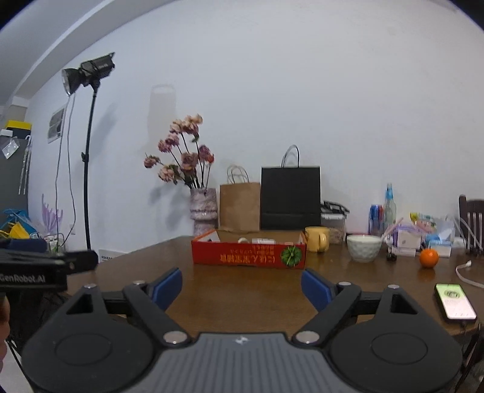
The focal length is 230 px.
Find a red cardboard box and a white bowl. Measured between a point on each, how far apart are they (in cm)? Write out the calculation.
Red cardboard box: at (215, 247), depth ≈ 63.3 cm
White bowl: at (363, 247), depth ≈ 60.1 cm
Gap across the image ≈ 43.7 cm
Depth gap = 63.3 − 60.1 = 3.2 cm
Total distance = √(gap across the image² + depth gap²) = √(43.7² + 3.2²) = 43.8 cm
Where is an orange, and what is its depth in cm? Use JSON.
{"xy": [429, 257], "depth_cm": 47.7}
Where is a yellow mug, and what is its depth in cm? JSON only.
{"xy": [316, 235], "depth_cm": 77.4}
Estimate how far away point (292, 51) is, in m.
0.943
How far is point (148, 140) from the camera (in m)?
1.216
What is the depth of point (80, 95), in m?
1.393
